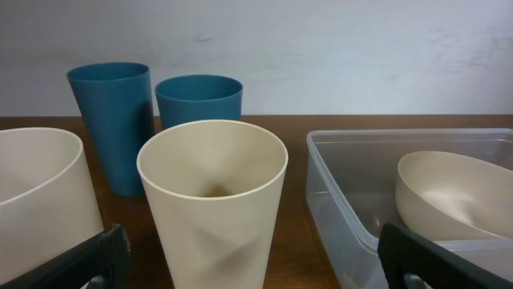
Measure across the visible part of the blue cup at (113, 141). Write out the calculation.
Physical span ≈ 18.1 cm
Edge pixels: (107, 62), (118, 194)
Apparent span = √((118 - 107)² + (194 - 62)²) = 132 px
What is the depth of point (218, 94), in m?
0.31
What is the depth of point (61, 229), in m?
0.17
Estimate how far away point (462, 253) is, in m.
0.20
